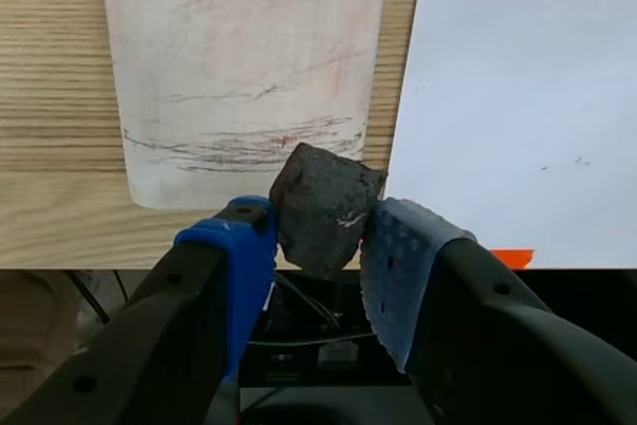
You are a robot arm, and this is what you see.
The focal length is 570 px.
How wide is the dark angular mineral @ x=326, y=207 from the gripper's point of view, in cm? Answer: 2.3 centimetres wide.
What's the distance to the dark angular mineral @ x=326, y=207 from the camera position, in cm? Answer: It's about 12.4 centimetres away.
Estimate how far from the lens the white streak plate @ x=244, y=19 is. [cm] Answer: 12.5 centimetres or so.
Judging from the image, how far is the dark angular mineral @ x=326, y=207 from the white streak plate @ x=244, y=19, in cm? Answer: approx 4.5 centimetres
